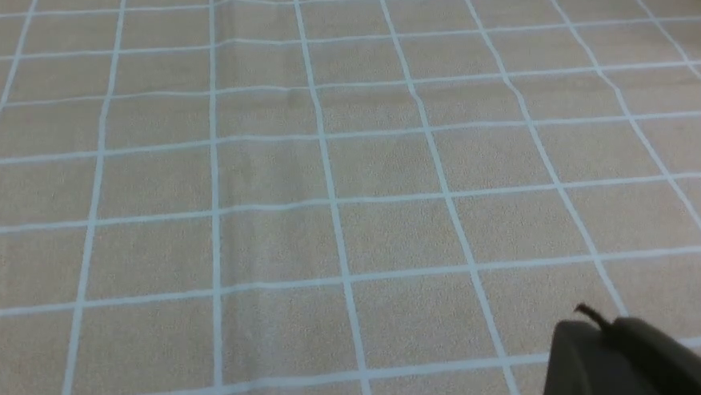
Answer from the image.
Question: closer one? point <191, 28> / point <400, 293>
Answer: Point <400, 293>

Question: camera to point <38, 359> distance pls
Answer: 9.3 inches

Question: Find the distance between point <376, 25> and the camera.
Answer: 15.2 inches

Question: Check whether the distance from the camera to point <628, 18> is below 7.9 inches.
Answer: No

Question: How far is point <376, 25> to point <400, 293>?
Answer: 7.0 inches

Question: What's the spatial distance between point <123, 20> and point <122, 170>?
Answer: 4.7 inches

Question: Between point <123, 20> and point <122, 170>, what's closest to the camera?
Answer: Point <122, 170>

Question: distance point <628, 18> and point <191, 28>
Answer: 9.3 inches

